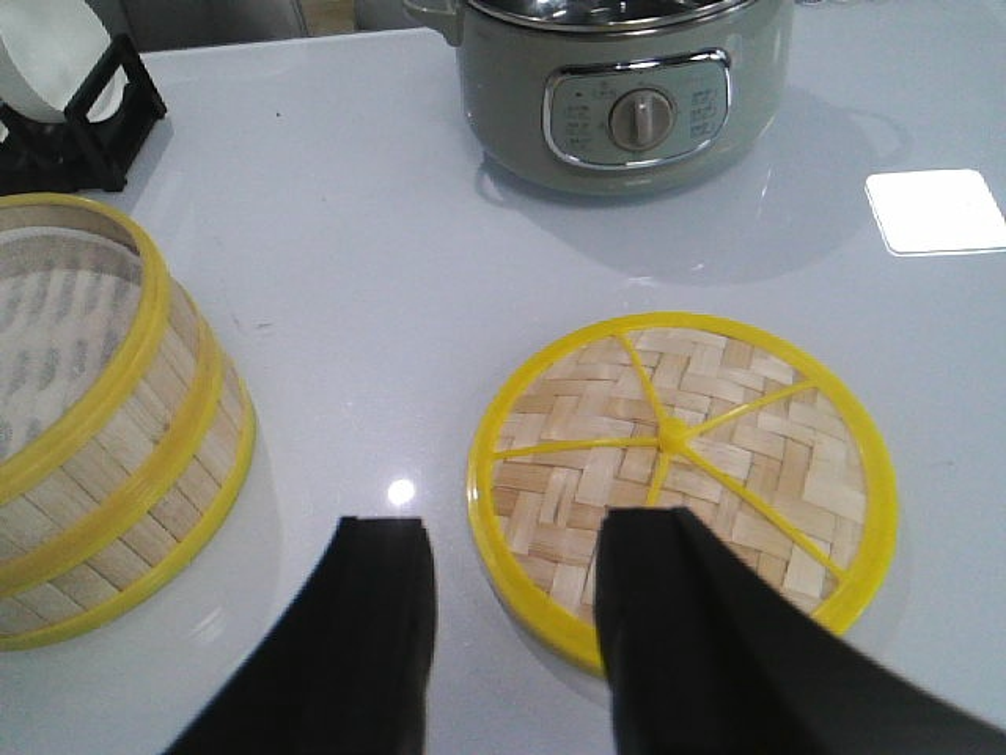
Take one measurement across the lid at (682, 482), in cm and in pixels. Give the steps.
Real span ≈ 21.5 cm
Opposite edges: (471, 517), (883, 449)
Span in pixels = √((883 - 471)² + (517 - 449)²) = 418 px
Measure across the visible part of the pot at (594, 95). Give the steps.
Real span ≈ 22.2 cm
Opposite edges: (464, 97), (780, 97)
Span in pixels = 780 - 464 = 316 px
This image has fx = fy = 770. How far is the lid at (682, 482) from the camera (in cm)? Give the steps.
Distance from the camera = focal length · real span / span in pixels = 770 · 21.5 / 418 = 39.6 cm
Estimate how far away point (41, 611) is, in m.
0.378
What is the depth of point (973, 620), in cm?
36.1
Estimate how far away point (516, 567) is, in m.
0.381
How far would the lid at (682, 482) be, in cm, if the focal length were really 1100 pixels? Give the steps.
Distance from the camera = focal length · real span / span in pixels = 1100 · 21.5 / 418 = 56.6 cm
